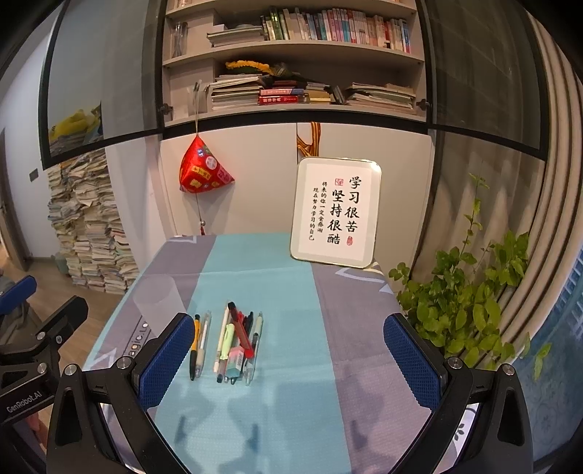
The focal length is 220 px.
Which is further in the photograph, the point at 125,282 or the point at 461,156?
the point at 125,282

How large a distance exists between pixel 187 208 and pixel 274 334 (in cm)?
68.3

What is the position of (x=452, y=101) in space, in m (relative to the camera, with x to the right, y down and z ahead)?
(0.616, -0.560, 0.543)

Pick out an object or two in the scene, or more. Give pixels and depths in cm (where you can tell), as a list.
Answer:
- frosted translucent plastic cup [157, 303]
- loose mixed-colour pens [233, 339]: 32.4 cm
- grey-and-teal patterned tablecloth [291, 284]: 45.0 cm

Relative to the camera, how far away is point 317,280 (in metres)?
0.457

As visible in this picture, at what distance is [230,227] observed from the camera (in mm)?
862

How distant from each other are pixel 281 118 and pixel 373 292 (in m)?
0.622

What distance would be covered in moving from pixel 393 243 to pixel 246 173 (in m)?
0.665

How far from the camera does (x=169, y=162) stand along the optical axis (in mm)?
720

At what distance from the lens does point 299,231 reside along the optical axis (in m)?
0.514

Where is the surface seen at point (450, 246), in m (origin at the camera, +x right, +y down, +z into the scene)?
(0.632, -0.009, 0.718)

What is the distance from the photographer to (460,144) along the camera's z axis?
58.0cm

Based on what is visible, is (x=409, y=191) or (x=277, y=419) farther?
(x=409, y=191)

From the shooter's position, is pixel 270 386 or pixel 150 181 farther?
pixel 150 181

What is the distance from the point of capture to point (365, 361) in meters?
0.288

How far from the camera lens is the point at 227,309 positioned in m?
0.385

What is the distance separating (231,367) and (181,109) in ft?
2.947

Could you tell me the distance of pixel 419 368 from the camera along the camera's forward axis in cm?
6.8
